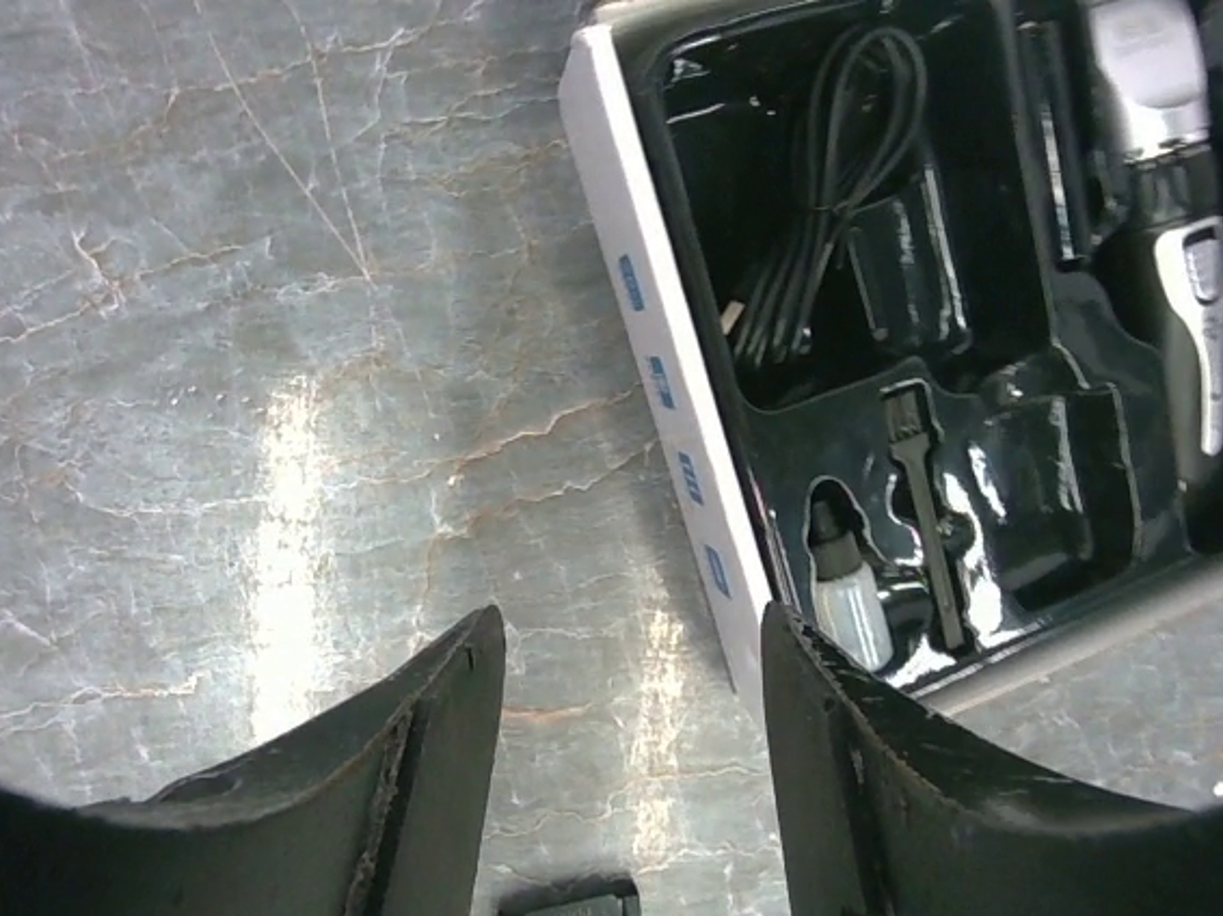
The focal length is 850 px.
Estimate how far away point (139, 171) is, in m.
0.23
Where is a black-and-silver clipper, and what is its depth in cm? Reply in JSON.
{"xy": [1170, 260], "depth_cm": 25.6}
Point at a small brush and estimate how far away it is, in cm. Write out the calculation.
Position in the image: (910, 430)
Edge pixels: (903, 390), (944, 646)
Size in pixels = sqrt((944 - 903)^2 + (646 - 390)^2) = 259 px
Actual size: about 7.9 cm
Depth = focal length * actual size / size in pixels = 850 * 7.9 / 259 = 25.9 cm
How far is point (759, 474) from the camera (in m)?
0.23
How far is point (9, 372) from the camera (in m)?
0.23
